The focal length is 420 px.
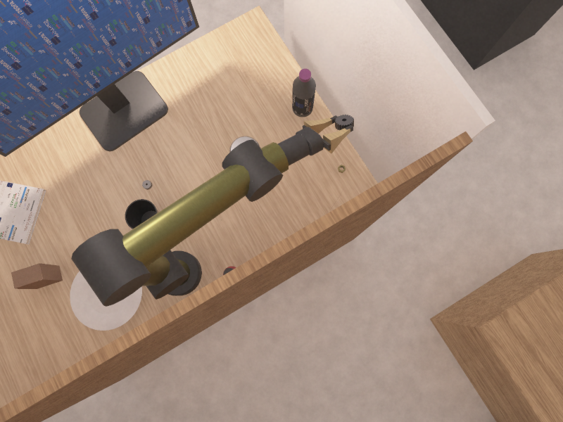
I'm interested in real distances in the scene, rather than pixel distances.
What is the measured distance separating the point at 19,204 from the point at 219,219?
1.827 ft

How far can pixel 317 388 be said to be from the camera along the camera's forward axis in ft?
5.852

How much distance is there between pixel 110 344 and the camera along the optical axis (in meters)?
0.618

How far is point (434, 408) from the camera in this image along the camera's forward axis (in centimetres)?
176.1

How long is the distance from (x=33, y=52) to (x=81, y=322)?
0.668 metres

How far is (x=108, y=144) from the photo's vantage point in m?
1.183

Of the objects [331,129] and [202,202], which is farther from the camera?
[331,129]

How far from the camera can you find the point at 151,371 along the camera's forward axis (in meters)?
1.809

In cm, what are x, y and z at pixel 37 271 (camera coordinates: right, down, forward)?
(-60.6, 15.1, 103.2)

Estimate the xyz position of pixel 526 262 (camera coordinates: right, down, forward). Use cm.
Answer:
(105.3, 22.2, 178.4)

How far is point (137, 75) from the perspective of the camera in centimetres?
122.3

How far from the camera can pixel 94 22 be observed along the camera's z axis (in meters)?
0.885

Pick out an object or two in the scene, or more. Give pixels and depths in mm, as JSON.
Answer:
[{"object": "gear", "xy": [343, 122], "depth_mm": 948}, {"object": "monitor", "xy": [84, 65], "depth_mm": 963}, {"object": "box", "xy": [36, 276], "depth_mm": 1030}, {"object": "bottle", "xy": [303, 93], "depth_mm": 1066}]

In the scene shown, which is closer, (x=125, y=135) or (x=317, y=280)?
(x=125, y=135)

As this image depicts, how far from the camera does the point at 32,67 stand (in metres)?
0.878

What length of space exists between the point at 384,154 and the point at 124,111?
77.8cm

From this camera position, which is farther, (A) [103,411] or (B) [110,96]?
(A) [103,411]

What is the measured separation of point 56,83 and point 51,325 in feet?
2.037
